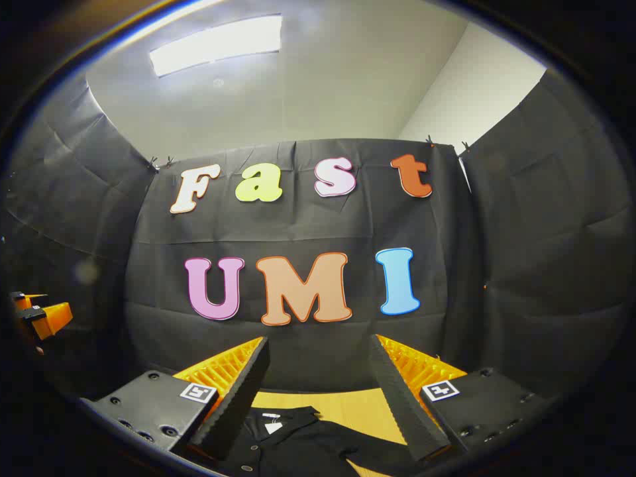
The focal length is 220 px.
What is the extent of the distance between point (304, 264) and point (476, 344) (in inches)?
26.22

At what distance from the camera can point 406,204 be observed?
0.680 meters

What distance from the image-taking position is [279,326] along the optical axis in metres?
0.559

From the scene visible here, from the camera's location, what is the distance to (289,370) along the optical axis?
512mm

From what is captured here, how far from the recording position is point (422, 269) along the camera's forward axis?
61.2 centimetres

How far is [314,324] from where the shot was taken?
0.562 metres

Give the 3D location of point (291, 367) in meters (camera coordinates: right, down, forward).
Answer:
(-0.074, 0.411, 0.516)

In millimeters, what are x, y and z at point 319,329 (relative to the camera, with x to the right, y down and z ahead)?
(6, 285, 559)

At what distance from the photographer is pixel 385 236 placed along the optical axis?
2.125 feet

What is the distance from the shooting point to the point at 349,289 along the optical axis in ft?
1.950

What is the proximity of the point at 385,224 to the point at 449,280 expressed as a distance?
0.941 feet

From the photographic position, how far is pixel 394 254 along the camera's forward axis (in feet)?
2.047

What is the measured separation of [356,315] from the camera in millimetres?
568

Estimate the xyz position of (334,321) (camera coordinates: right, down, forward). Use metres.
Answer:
(0.046, 0.258, 0.562)
